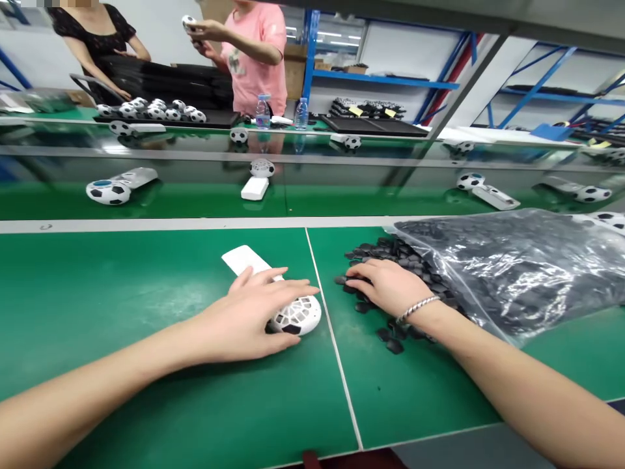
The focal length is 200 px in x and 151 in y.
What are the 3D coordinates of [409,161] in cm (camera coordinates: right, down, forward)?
(94.0, -94.2, 202.0)

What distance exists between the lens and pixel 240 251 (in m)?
0.297

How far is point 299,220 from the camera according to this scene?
16.47 inches

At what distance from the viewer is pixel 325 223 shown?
41.5 cm

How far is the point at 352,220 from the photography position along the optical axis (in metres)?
0.432

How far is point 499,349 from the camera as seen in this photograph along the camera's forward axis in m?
0.202

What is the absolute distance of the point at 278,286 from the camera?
0.750 ft

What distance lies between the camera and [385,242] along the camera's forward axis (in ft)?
1.299

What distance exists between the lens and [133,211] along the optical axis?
42.5cm

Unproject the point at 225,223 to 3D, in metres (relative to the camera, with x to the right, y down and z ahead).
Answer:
(-0.167, -0.029, 0.380)

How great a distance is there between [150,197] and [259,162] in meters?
0.291

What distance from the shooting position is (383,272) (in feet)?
0.830

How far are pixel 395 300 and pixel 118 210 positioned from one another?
0.572m

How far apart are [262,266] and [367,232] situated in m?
0.224

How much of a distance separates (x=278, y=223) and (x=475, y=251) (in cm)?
32.7

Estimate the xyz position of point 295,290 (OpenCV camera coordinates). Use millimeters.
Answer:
(-19, 82, 222)
